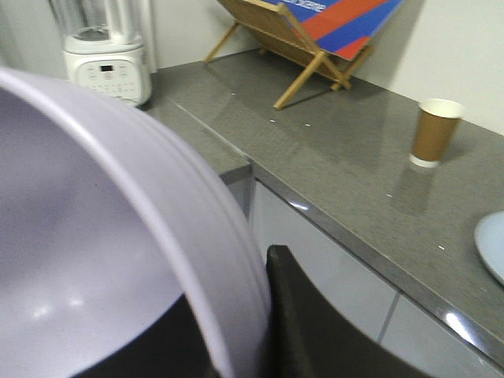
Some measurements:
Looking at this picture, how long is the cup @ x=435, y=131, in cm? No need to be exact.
15 centimetres
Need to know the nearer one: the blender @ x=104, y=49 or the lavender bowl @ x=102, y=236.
the lavender bowl
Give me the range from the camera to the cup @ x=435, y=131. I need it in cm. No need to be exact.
80 centimetres
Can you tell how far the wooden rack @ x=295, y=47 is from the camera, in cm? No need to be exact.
114 centimetres
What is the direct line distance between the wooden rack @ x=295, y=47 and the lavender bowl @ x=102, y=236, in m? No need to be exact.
1.07 metres
